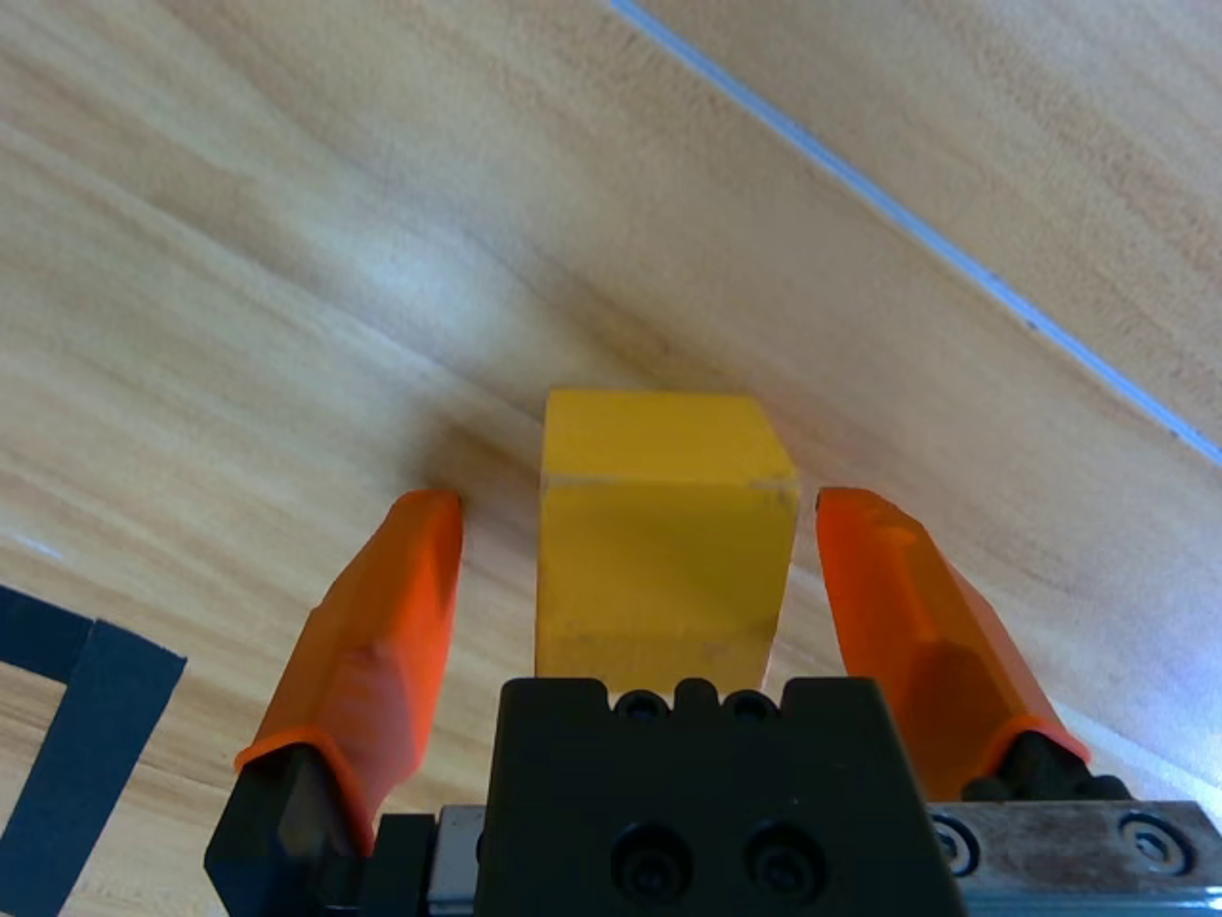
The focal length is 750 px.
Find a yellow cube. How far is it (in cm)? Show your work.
Pixel: (669, 488)
Edges: (541, 537), (791, 548)
Size in pixels = sqrt((791 - 541)^2 + (548 - 537)^2) = 250 px
Real size: about 3.9 cm
Depth = focal length * real size / size in pixels = 750 * 3.9 / 250 = 11.7 cm
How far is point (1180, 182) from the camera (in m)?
0.132
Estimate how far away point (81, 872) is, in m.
0.188
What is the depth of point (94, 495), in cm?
14.4
